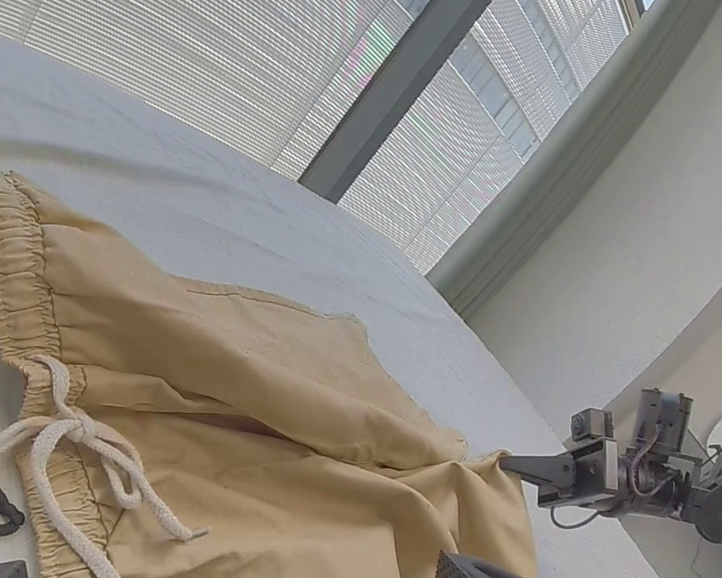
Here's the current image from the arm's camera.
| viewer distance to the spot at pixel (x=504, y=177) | 199.1 centimetres |
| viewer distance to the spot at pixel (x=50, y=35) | 84.3 centimetres |
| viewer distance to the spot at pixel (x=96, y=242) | 18.4 centimetres |
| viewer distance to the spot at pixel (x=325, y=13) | 124.3 centimetres |
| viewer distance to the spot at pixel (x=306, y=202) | 117.2 centimetres |
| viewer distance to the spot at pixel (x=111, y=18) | 91.7 centimetres |
